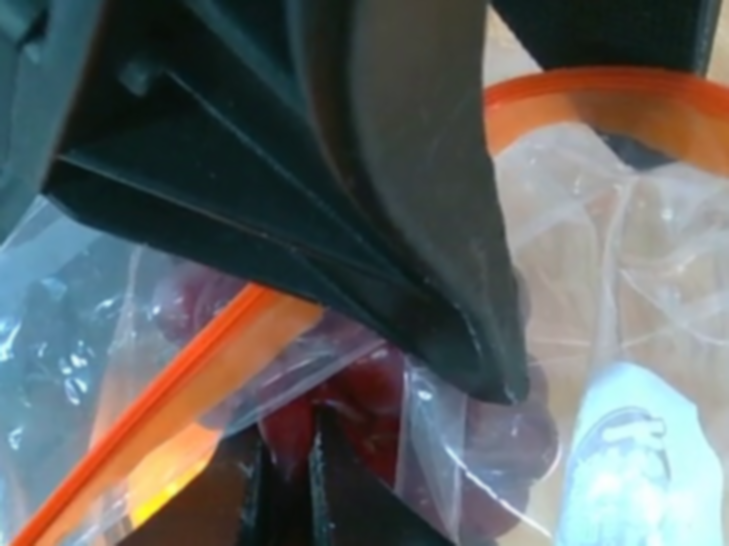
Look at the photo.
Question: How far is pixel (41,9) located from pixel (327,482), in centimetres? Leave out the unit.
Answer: 6.6

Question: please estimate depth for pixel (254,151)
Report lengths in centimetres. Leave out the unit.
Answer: 9.1

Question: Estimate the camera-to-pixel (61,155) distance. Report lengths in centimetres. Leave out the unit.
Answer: 8.5

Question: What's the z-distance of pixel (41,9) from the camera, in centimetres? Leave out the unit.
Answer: 6.3

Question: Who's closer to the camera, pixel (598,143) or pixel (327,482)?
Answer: pixel (327,482)

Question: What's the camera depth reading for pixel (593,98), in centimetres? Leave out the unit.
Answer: 13.3

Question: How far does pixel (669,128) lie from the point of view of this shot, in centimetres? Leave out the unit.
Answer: 13.1

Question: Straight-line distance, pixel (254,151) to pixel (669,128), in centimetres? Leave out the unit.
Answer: 7.4

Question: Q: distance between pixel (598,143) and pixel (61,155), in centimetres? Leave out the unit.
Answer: 9.0

